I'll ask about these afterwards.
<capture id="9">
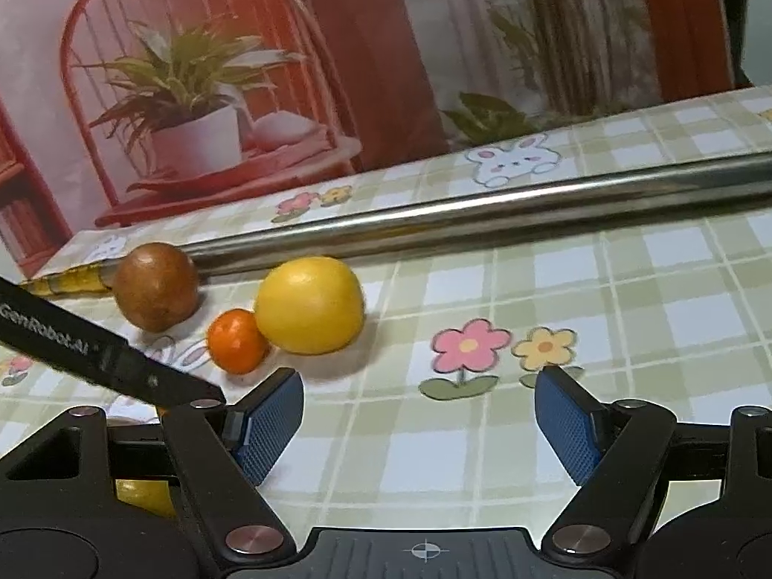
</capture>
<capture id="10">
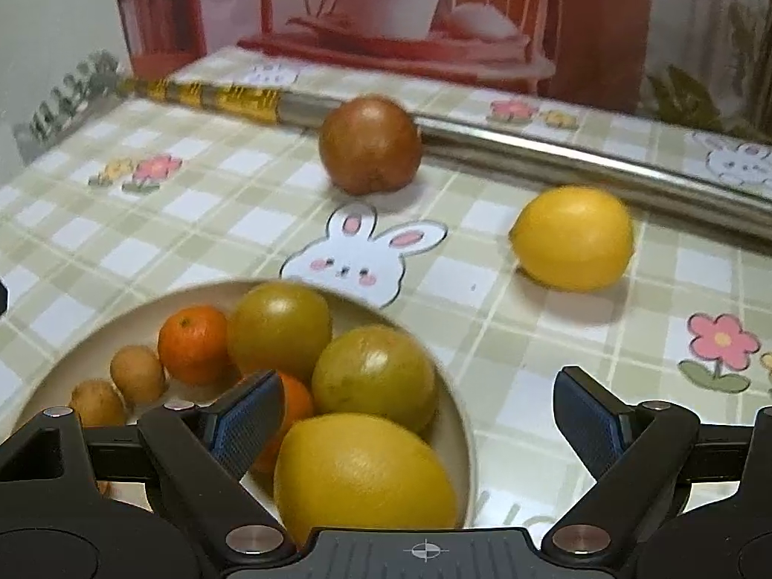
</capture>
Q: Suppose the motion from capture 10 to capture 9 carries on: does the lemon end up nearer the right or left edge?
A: Left.
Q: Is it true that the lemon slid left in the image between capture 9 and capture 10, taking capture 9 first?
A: No.
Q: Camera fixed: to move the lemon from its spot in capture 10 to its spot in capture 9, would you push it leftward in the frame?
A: Yes.
